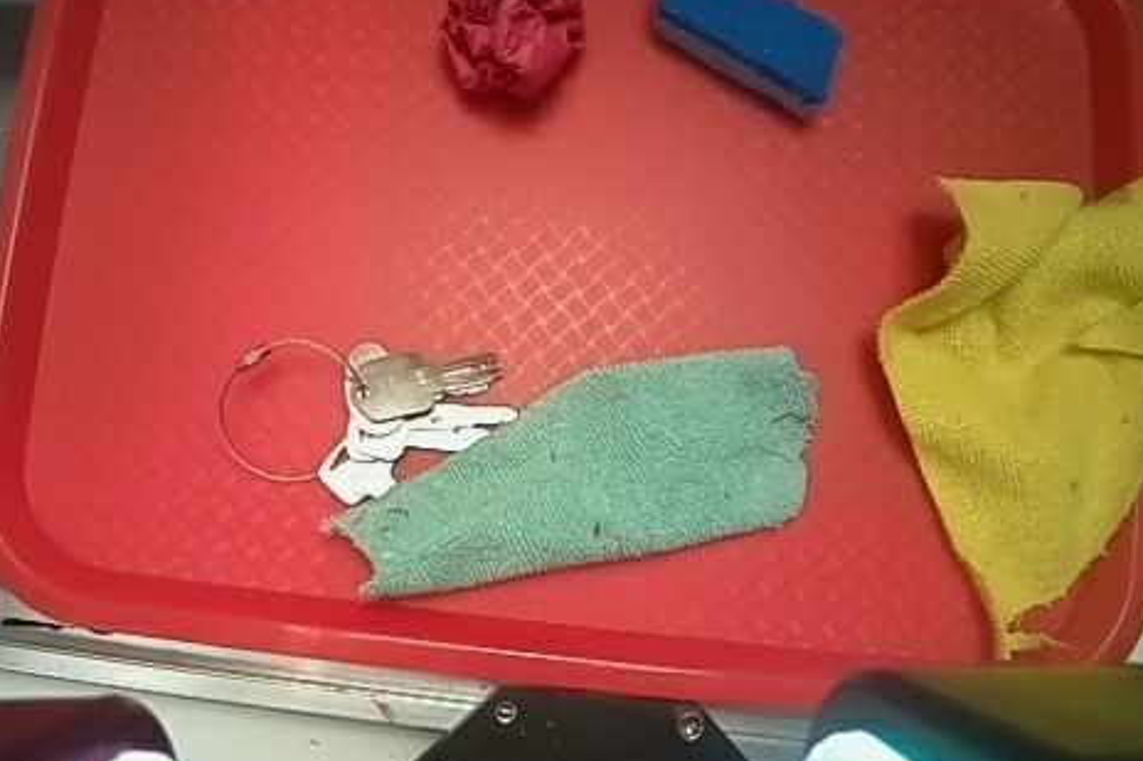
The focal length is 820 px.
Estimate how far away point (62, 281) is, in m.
0.318
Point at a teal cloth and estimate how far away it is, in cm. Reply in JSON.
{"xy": [607, 469], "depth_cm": 30.0}
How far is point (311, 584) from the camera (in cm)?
30.8
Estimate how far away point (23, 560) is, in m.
0.300
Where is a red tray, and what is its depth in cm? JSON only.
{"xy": [213, 124], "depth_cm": 32.0}
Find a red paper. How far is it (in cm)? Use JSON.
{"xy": [513, 18], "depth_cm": 29.9}
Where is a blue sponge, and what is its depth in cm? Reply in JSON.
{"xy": [750, 33], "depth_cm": 30.3}
